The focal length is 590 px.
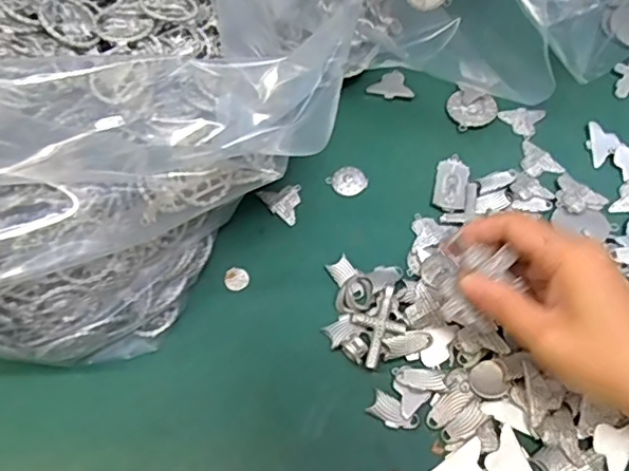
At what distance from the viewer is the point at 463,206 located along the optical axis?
40.2cm

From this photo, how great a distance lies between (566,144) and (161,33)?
0.966 ft

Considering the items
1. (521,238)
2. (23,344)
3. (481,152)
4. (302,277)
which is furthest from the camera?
(481,152)

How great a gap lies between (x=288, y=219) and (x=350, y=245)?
0.047 metres

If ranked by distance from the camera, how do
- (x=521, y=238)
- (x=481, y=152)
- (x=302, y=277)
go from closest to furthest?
(x=521, y=238) → (x=302, y=277) → (x=481, y=152)

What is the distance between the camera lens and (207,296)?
38.3cm

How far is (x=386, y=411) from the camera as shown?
1.121 feet

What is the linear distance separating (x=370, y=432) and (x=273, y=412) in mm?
59

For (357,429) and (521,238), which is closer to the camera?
(521,238)

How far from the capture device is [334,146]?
1.418 ft

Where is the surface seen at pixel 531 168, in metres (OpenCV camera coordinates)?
(0.157, -0.049, 0.419)

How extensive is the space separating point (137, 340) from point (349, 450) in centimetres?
14.5

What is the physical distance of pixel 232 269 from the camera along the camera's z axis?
391 mm

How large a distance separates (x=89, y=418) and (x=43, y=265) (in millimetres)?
104

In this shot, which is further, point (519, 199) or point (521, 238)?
point (519, 199)

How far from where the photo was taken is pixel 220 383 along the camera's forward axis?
36.3 centimetres

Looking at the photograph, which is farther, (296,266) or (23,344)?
(296,266)

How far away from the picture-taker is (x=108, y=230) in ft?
1.050

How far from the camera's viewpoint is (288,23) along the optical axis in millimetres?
426

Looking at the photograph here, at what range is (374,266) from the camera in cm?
38.7

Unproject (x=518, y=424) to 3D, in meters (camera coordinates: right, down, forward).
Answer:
(0.117, 0.109, 0.334)

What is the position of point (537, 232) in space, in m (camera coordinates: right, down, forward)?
(0.108, -0.001, 0.281)

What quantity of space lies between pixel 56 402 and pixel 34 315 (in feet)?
0.232
